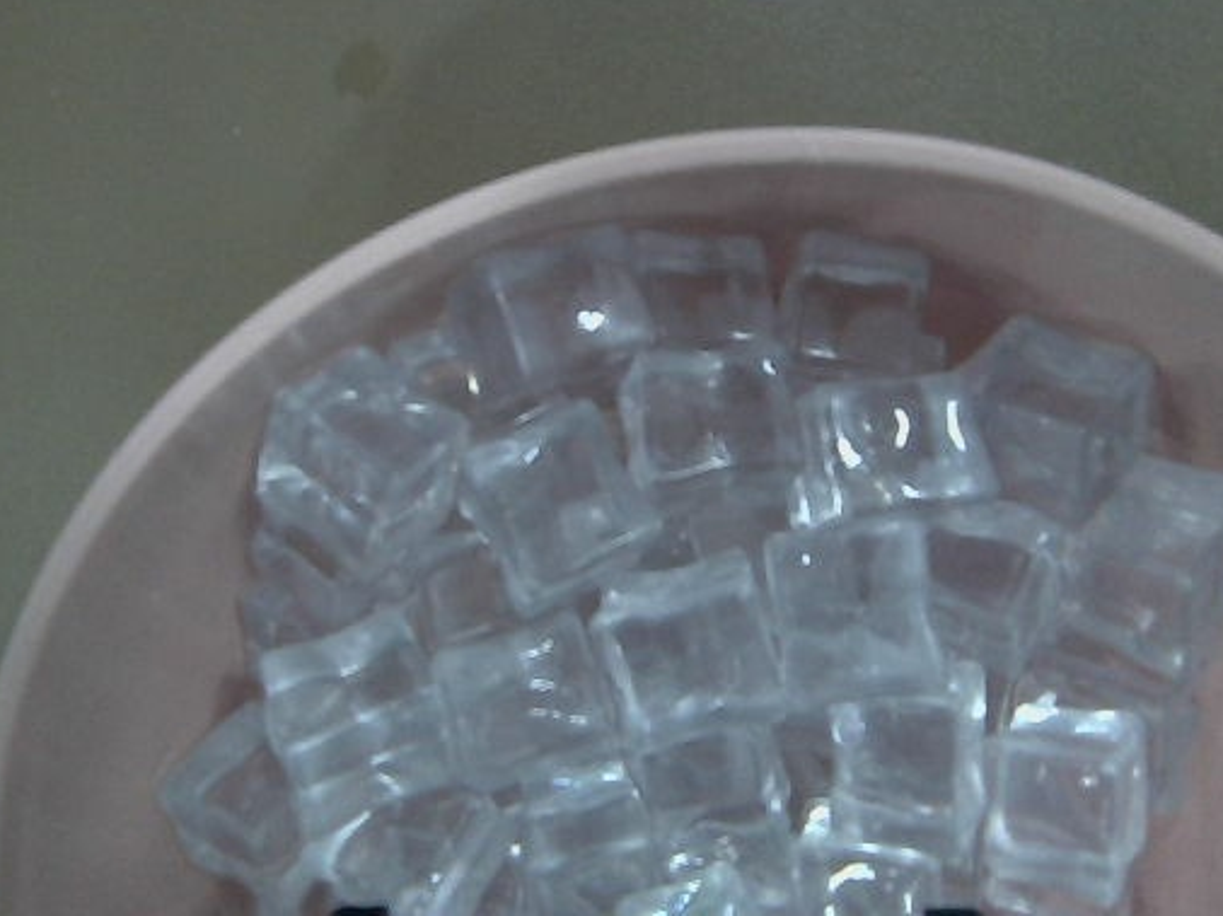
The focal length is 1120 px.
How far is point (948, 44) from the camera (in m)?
0.217
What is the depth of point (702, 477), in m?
0.169
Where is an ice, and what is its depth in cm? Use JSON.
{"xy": [1067, 397], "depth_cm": 16.6}
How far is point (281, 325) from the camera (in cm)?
12.9
